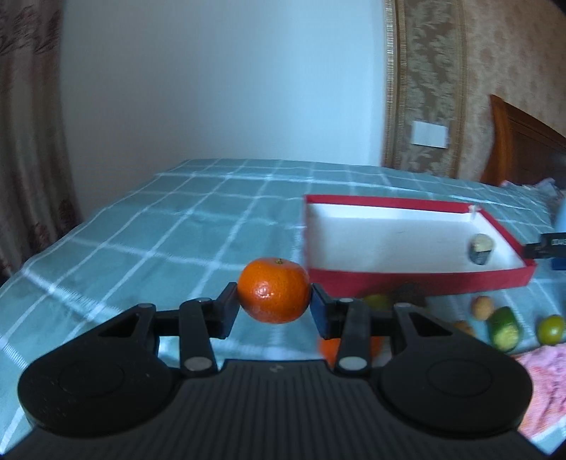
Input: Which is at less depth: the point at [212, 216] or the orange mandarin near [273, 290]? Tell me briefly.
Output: That would be the orange mandarin near [273, 290].
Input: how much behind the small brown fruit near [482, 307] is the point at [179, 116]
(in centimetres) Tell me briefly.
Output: That's about 62.7 cm.
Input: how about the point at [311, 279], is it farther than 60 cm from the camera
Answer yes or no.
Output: No
